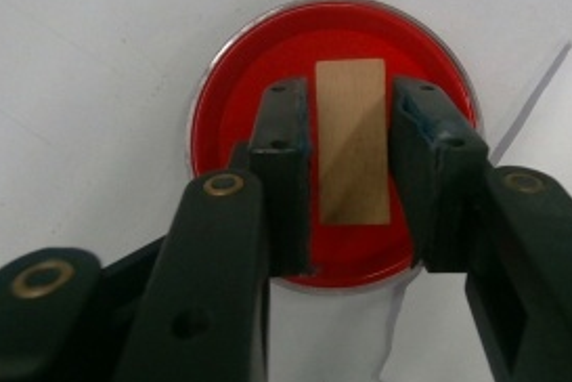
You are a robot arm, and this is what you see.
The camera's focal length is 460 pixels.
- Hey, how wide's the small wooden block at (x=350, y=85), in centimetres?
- 1.3 centimetres
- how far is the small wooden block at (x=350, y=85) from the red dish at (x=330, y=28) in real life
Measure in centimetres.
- 4.0 centimetres
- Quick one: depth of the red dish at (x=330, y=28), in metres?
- 0.123 metres
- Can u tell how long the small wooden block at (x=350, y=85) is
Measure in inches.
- 1.2 inches
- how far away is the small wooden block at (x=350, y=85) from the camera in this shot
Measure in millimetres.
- 88 millimetres
